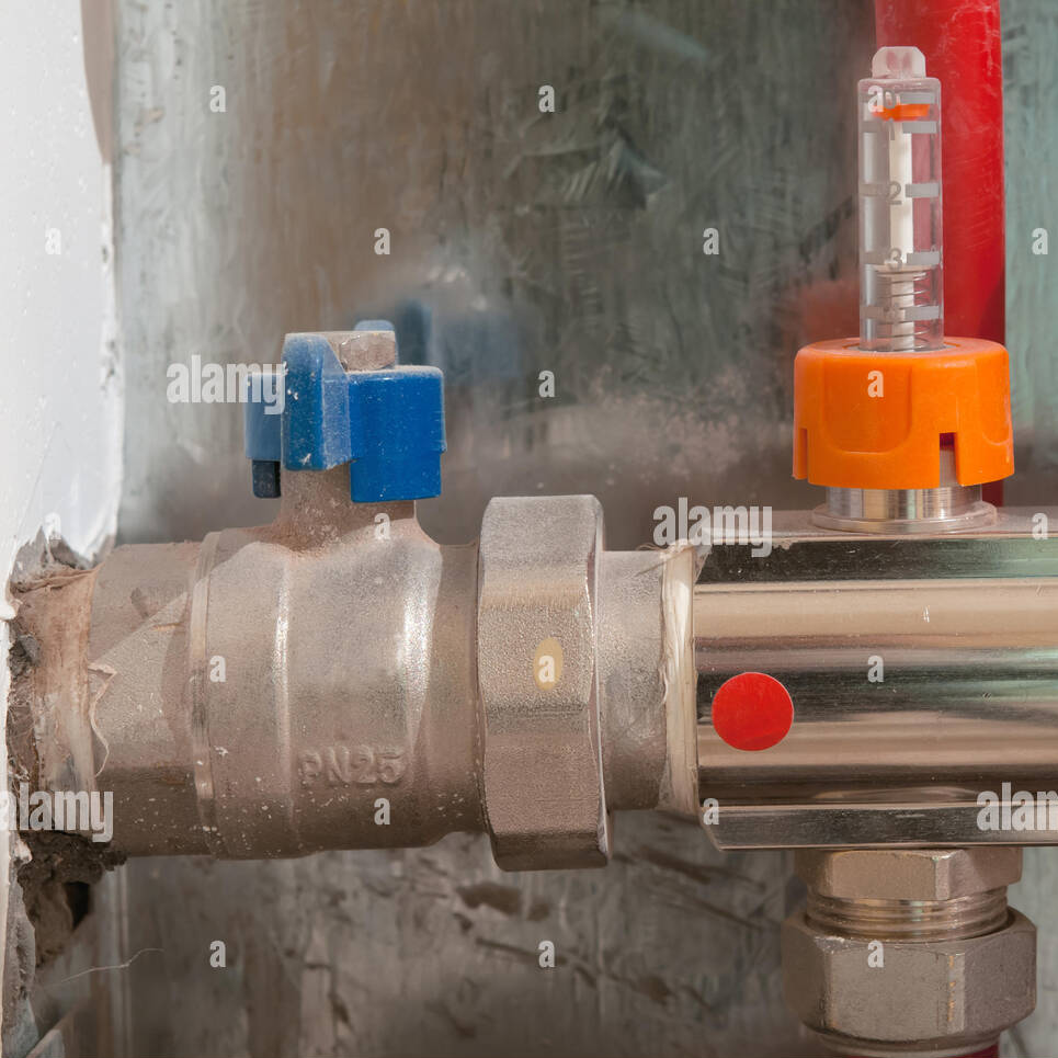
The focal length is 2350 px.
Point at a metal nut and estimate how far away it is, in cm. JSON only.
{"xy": [542, 683], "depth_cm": 29.1}
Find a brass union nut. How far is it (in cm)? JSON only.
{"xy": [911, 983], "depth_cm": 30.9}
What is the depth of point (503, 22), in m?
0.33
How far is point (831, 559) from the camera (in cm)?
29.9
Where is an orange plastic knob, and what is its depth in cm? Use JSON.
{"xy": [901, 416], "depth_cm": 29.9}
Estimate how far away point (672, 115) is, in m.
0.34
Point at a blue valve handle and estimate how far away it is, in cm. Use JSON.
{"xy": [350, 423], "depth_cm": 29.9}
